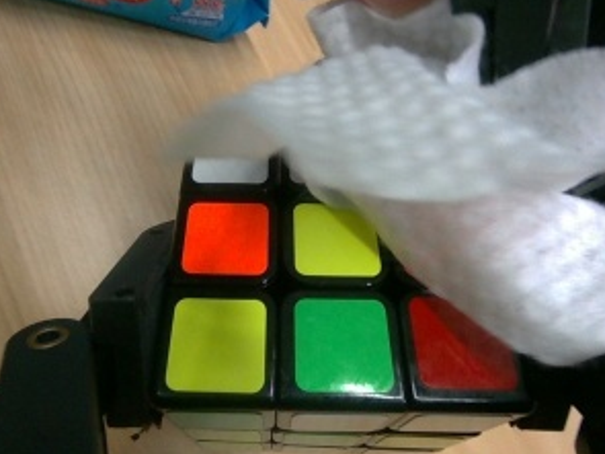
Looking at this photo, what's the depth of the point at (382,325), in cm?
Depth: 8.0 centimeters.

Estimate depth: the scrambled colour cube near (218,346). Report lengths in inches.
Close to 3.0 inches.

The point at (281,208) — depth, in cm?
I'd estimate 9.3 centimeters.

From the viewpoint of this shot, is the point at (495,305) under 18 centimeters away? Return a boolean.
true

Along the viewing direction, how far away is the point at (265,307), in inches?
That's 3.2 inches.

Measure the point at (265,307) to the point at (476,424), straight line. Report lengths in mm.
They're about 42 millimeters apart.

